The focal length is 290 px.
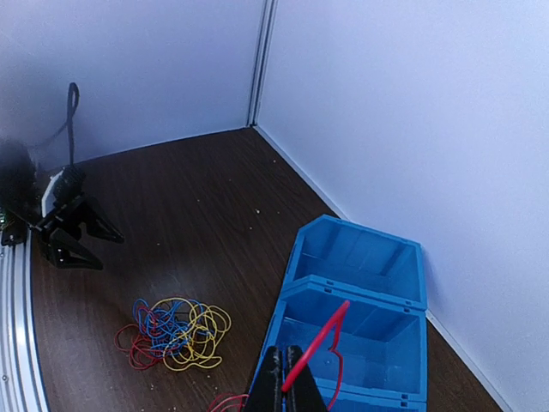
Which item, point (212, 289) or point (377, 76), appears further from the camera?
point (377, 76)

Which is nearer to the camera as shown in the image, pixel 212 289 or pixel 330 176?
pixel 212 289

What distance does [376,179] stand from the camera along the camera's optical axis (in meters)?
0.620

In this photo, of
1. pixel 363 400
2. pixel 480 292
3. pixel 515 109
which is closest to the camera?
pixel 363 400

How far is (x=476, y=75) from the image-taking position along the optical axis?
368 millimetres

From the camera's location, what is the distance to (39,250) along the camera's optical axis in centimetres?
46.4

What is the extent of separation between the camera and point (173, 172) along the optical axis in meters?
0.722

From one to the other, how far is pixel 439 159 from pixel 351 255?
0.255 meters

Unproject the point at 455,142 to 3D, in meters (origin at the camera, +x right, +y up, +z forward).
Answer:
(0.311, 0.107, 0.438)

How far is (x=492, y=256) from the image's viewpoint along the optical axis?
0.416 m

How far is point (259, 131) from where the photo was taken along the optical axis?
3.114 ft

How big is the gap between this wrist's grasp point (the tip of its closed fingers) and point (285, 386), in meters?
0.024

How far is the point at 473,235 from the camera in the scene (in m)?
0.444

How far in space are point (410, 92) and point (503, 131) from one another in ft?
0.641

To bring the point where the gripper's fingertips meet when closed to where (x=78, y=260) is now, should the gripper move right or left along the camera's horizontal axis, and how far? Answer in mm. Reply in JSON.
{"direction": "left", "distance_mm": 268}

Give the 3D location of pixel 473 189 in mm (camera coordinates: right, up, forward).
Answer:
(340, 26, 428)

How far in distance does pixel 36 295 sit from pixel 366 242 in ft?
2.128

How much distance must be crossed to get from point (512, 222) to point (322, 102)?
1.679ft

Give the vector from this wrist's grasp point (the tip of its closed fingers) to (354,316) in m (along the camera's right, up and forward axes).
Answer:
(0.122, -0.128, 0.347)

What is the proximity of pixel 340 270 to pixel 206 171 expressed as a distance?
1.388 ft

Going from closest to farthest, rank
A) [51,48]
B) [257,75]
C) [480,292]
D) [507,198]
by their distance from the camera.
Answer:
[507,198]
[480,292]
[51,48]
[257,75]

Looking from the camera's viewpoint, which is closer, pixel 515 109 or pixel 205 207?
pixel 515 109

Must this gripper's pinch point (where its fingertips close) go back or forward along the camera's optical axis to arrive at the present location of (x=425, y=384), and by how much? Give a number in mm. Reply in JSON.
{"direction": "forward", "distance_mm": 224}

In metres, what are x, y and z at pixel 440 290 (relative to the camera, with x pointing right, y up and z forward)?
(0.339, -0.181, 0.529)

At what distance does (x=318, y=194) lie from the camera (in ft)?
2.516

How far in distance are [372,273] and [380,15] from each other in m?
0.539

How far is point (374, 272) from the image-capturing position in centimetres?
58.2
